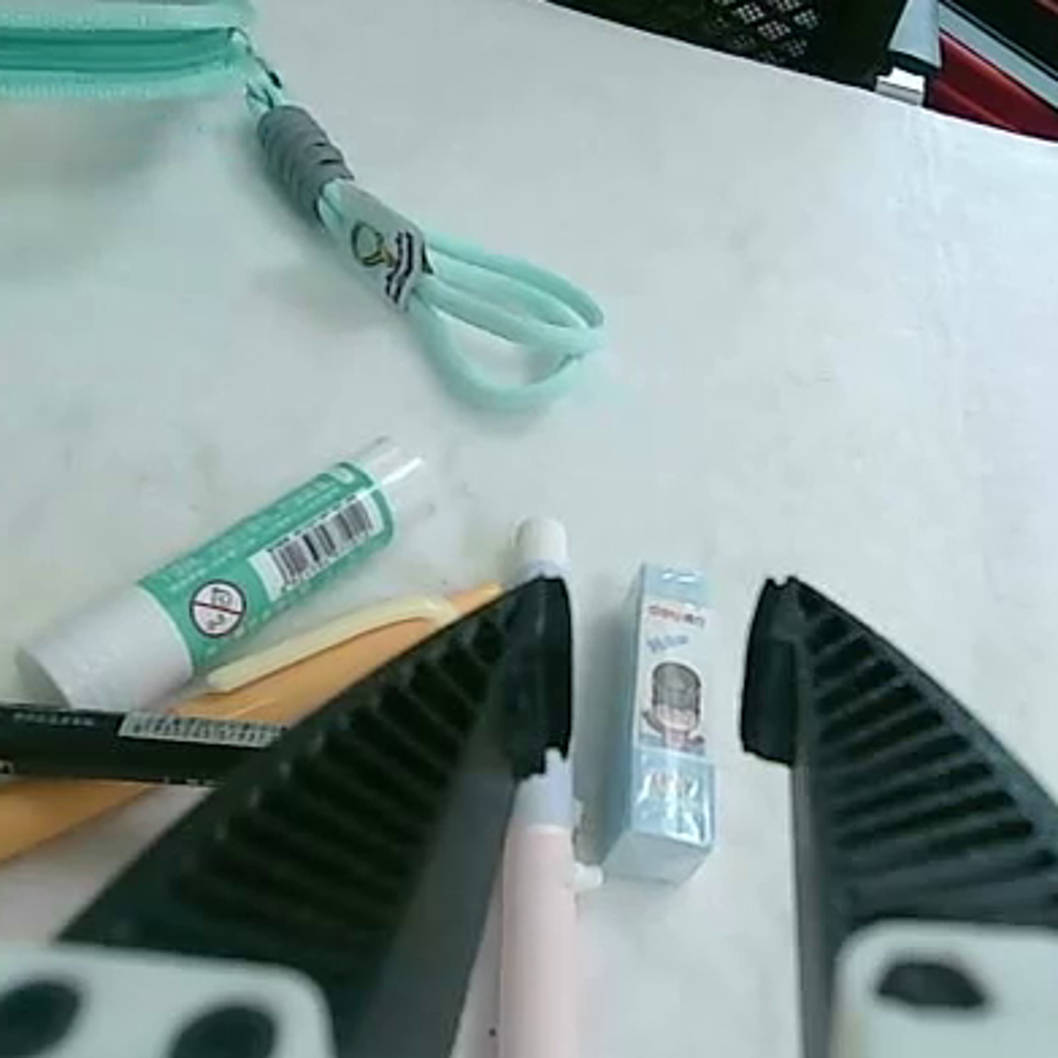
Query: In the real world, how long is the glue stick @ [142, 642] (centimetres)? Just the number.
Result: 7.4
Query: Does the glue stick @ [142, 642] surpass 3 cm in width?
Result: No
